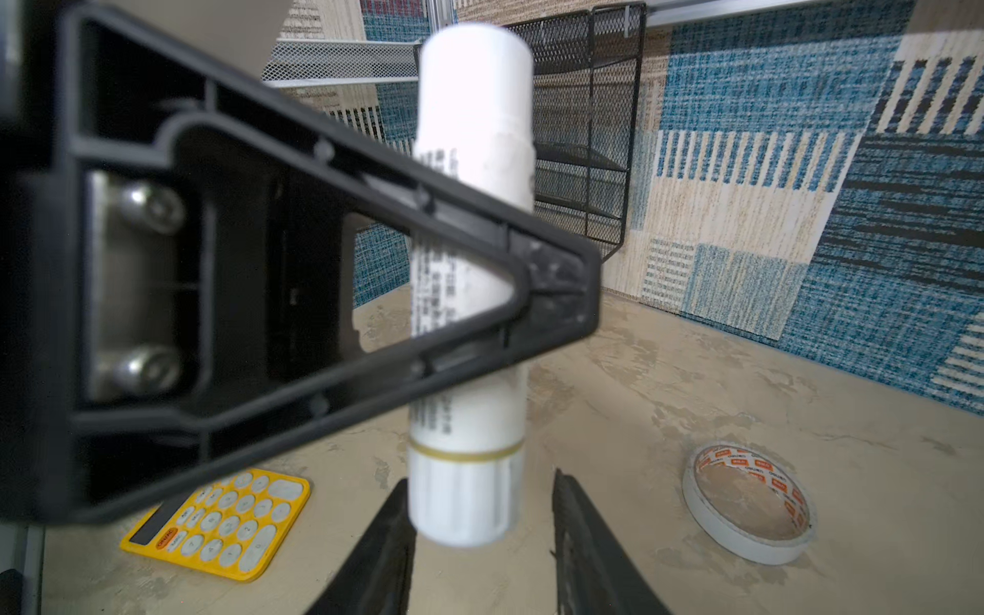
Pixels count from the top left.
Looking at the image, is the tape roll at 749,511 situated on the gripper's left or right?
=> Should be right.
Looking through the gripper camera, what's the vertical distance between the gripper's aim line and the tape roll at 749,511? In m, please.
=> Go 0.202m down.
What translation, sideways and vertical only, points the jaws at the glue stick at 464,287? In m, please.
=> About 0.003m left and 0.062m up.
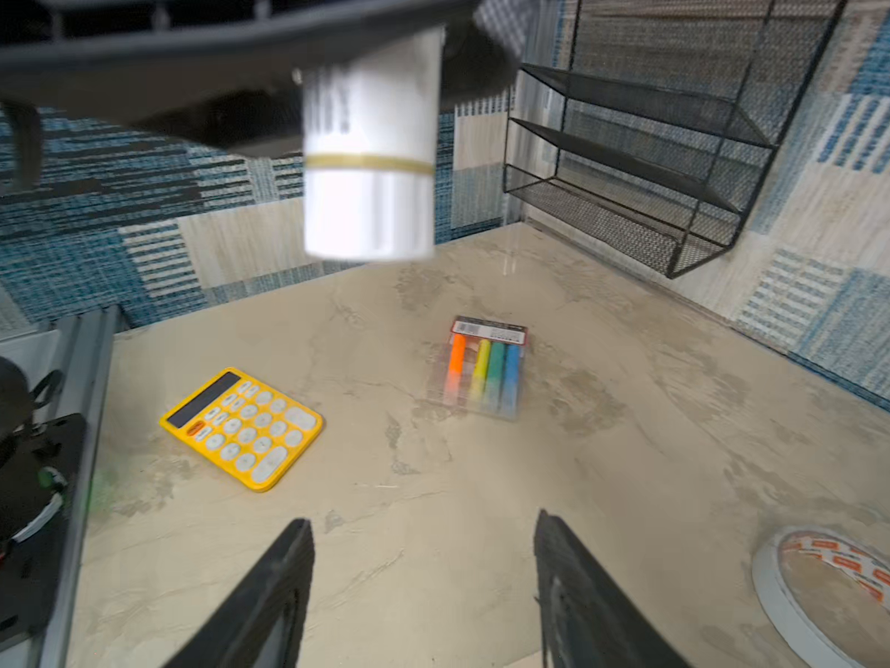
Looking at the image, is the marker pack at 485,377 situated on the gripper's left or right?
=> Should be right.
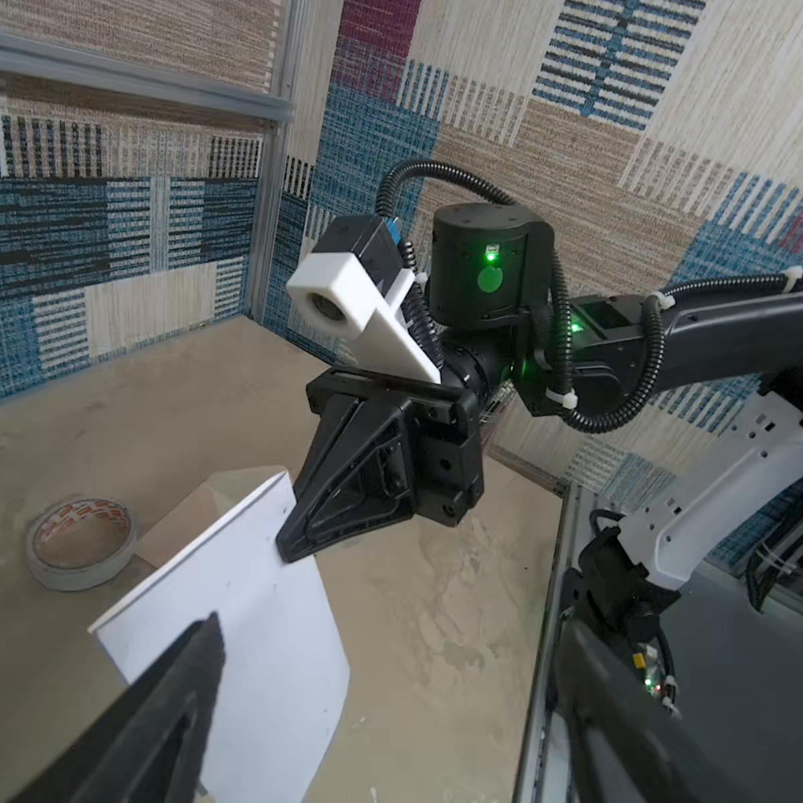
Looking at the image, is the letter at 270,660 situated on the gripper's left or right?
=> Should be left.
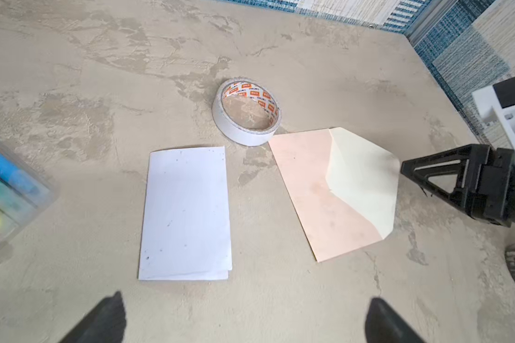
Looking at the image, is the peach envelope situated on the gripper's left or right?
=> Should be right.
